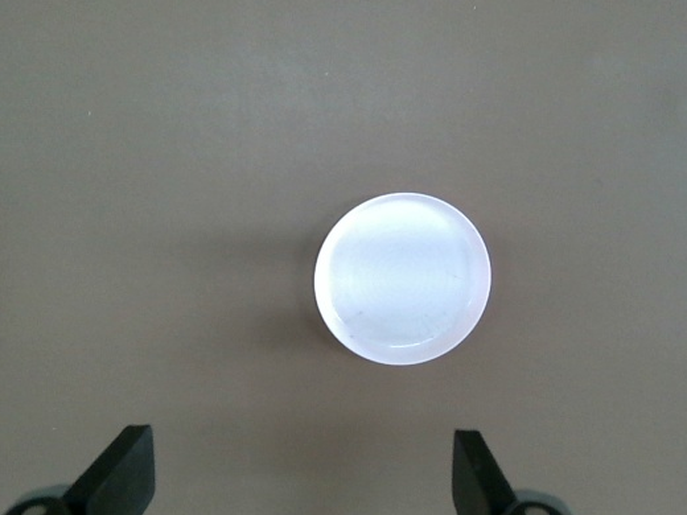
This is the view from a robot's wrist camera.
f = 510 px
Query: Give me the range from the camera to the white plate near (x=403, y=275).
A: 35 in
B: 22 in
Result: B
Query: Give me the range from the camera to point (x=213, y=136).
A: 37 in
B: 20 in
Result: B
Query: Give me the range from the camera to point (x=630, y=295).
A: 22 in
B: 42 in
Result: A
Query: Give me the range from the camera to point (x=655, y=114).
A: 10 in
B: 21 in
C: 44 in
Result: B
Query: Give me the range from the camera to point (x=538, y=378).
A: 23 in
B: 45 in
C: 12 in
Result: A
